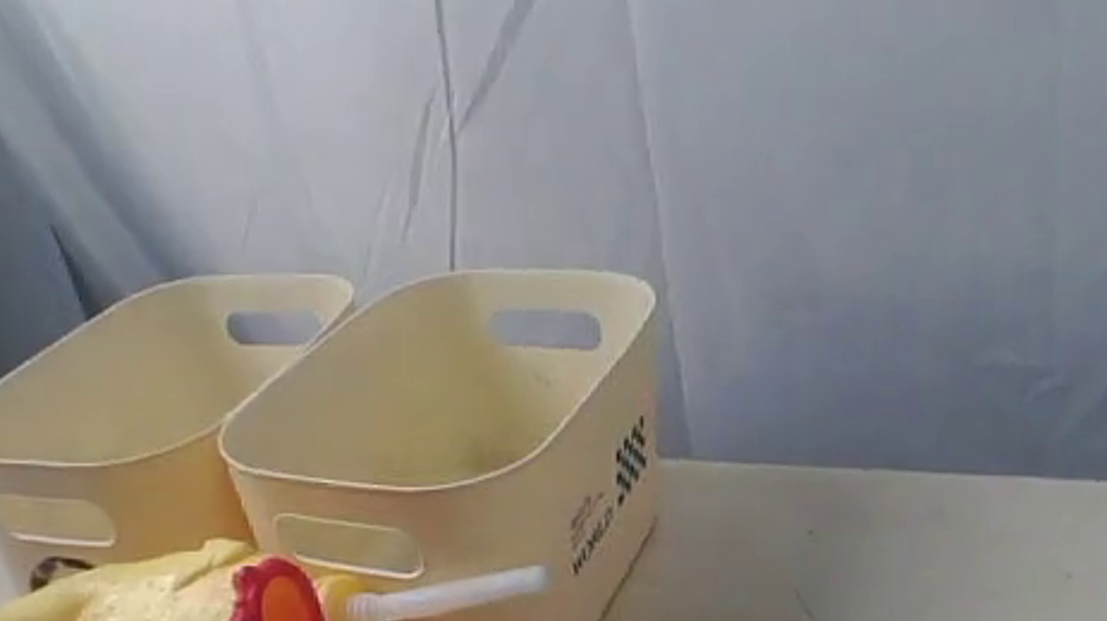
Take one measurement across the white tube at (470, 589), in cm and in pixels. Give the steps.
Real span ≈ 9.1 cm
Endpoints: (349, 615), (546, 574)
Apparent span = √((546 − 349)² + (615 − 574)²) = 201 px
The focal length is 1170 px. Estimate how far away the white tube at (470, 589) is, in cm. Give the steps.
Distance = focal length × real span / apparent span = 1170 × 9.1 / 201 = 53.0 cm
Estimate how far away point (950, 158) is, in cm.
71.9
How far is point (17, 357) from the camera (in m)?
1.356
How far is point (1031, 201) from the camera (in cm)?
71.2
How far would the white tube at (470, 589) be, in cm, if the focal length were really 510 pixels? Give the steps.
Distance = focal length × real span / apparent span = 510 × 9.1 / 201 = 23.1 cm
